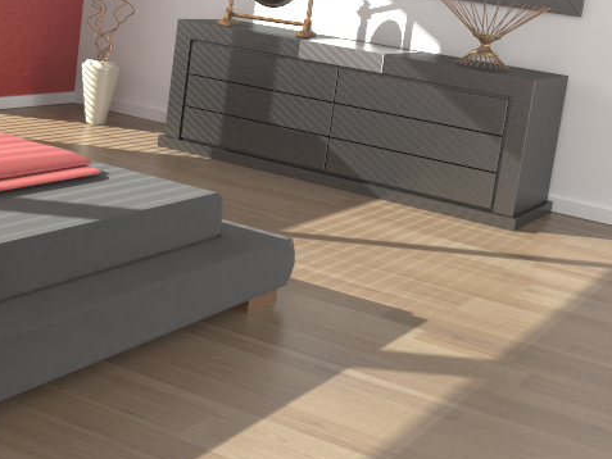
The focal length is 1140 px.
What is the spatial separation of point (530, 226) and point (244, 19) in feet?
6.11

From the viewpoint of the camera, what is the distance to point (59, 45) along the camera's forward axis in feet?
19.8

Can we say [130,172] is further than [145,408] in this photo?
Yes

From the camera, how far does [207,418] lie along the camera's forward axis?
2432 millimetres

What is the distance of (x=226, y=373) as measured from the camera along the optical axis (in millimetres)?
2692

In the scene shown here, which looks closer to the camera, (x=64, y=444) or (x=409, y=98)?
(x=64, y=444)

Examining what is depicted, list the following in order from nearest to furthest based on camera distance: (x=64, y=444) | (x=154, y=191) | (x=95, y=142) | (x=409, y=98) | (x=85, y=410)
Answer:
(x=64, y=444) < (x=85, y=410) < (x=154, y=191) < (x=409, y=98) < (x=95, y=142)

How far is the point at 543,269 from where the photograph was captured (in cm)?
406

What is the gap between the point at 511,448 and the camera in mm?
2518

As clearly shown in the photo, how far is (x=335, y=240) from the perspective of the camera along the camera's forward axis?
4.05 meters

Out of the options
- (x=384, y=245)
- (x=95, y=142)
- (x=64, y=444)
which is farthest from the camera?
(x=95, y=142)

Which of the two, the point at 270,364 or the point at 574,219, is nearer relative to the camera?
the point at 270,364

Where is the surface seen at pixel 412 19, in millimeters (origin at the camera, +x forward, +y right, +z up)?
(5254, 496, 975)

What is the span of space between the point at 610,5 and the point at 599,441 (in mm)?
2707

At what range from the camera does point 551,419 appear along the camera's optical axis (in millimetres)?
2709

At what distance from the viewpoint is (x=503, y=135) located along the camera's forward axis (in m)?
4.58

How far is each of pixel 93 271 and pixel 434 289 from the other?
1317 millimetres

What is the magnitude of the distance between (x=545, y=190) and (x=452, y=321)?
1.81 m

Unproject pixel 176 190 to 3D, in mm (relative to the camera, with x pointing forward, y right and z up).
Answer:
(3078, -352, 106)

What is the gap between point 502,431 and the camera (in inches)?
102

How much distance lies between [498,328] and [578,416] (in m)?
0.60

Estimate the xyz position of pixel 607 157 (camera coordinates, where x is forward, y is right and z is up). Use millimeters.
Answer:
(4949, 1294, 315)

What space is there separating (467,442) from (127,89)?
13.0ft
